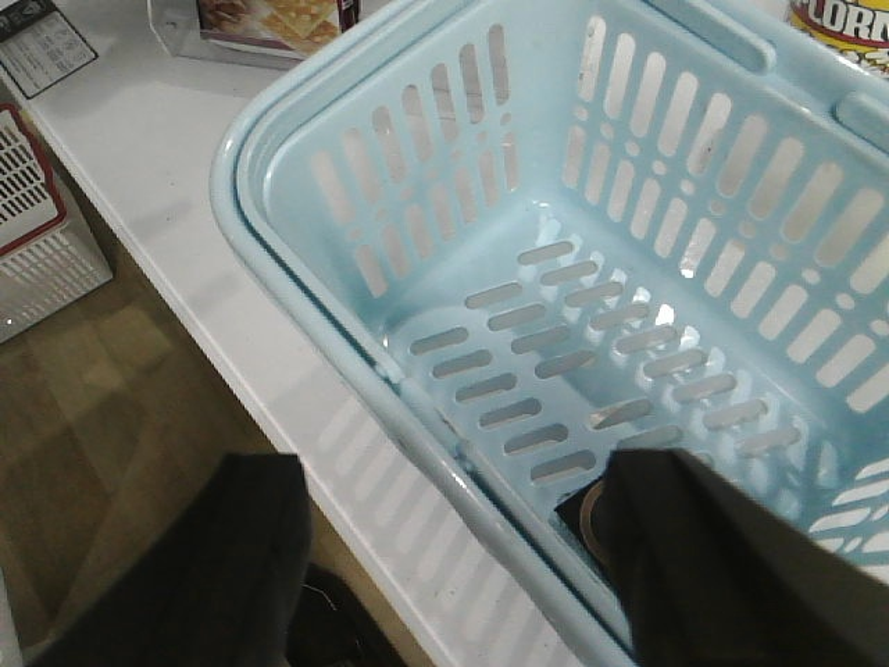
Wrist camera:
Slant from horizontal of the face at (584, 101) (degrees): 85
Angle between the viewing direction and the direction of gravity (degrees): 25
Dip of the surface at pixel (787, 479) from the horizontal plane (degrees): 2
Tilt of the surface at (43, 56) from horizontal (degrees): 2
